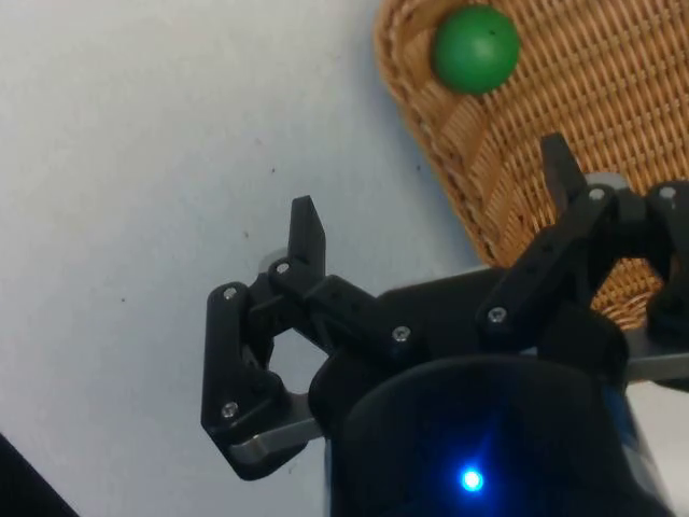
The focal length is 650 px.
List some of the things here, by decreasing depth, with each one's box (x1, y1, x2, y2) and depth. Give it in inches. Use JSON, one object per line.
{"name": "brown wicker basket", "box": [375, 0, 689, 329], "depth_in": 14.4}
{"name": "green ball", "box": [432, 5, 520, 94], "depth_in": 13.3}

